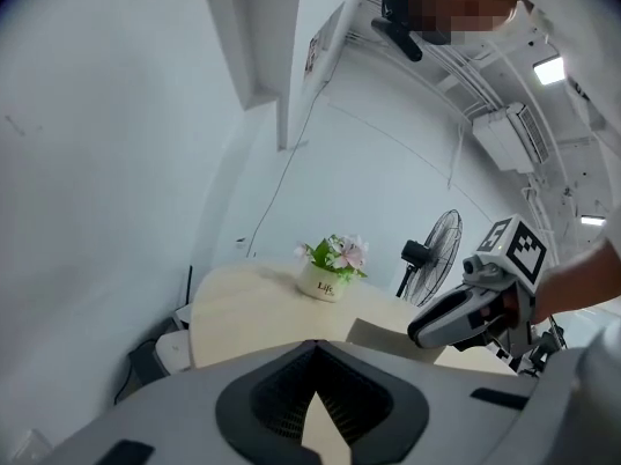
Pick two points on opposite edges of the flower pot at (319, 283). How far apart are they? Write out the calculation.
Physical size: about 11.9 cm
Edges: (300, 275), (343, 293)
Size in pixels = sqrt((343 - 300)^2 + (293 - 275)^2) = 47 px
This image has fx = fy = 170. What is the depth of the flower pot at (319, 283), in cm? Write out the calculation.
Distance = focal length * physical size / size in pixels = 170 * 11.9 / 47 = 43.0 cm
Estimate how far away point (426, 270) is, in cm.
111.2
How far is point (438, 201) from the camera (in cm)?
175.3
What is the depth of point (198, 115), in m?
0.382
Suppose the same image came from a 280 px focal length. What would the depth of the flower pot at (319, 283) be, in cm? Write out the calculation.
Distance = focal length * physical size / size in pixels = 280 * 11.9 / 47 = 70.9 cm
